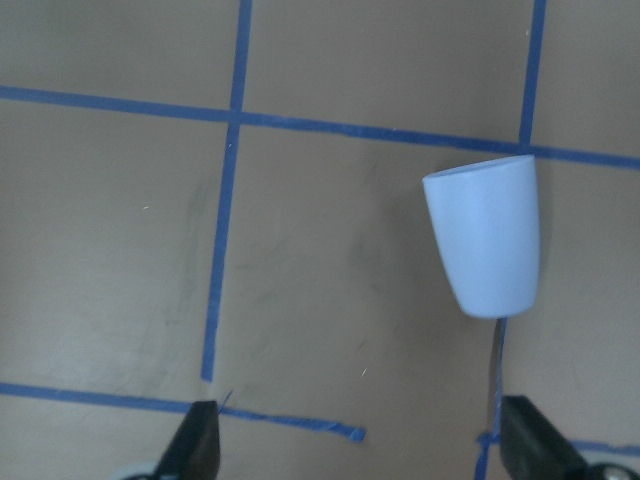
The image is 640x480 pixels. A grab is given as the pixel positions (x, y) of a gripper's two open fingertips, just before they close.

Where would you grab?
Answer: [[429, 252], [543, 230]]

